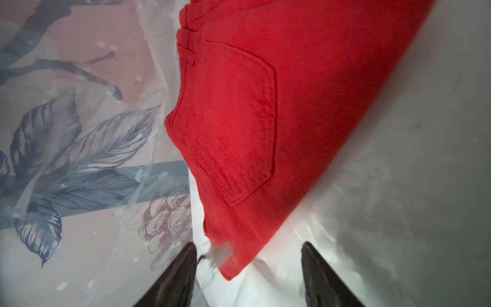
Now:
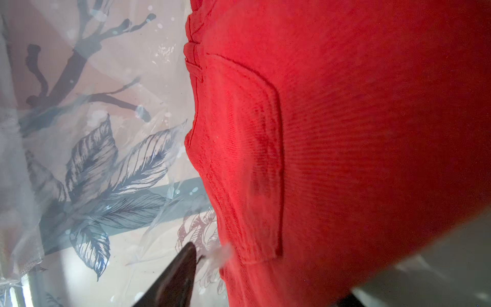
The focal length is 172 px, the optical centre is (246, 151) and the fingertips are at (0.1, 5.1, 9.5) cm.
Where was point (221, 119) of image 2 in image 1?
[215, 95]
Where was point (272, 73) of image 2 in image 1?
[272, 58]
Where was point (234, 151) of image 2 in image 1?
[228, 119]
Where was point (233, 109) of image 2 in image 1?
[232, 84]
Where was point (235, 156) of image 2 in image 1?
[229, 123]
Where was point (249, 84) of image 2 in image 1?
[253, 65]
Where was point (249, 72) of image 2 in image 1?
[253, 56]
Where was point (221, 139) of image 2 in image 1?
[213, 112]
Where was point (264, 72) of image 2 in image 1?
[265, 57]
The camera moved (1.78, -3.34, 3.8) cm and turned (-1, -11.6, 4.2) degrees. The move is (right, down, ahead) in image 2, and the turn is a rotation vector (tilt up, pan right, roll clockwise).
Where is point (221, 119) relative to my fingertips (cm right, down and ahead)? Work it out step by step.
Match in image 1: (215, 95)
Lens distortion: small, but non-square pixels can throw off triangulation
Depth by eye: about 14.1 cm
Right of the camera = (x - centre x) * depth / focal length = (221 - 246) * 14.1 / 172 = -2.0 cm
Down from the camera = (y - centre y) * depth / focal length = (119 - 151) * 14.1 / 172 = -2.6 cm
Offset = (right, down, depth) - fingertips = (-2.0, -2.6, 14.1) - (0.1, 5.1, 9.5) = (-2.1, -7.7, 4.6) cm
Between the fingers? no
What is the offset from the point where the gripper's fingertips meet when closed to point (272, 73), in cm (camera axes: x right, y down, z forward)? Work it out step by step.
Match in image 1: (272, 58)
Lens distortion: small, but non-square pixels can throw off triangulation
Depth by eye: about 7.9 cm
Right of the camera: about 1.2 cm
Down from the camera: about -3.4 cm
Offset = (right, down, depth) - fingertips = (1.2, -3.4, 7.9) - (0.1, 5.1, 9.5) = (1.1, -8.5, -1.6) cm
Between the fingers? no
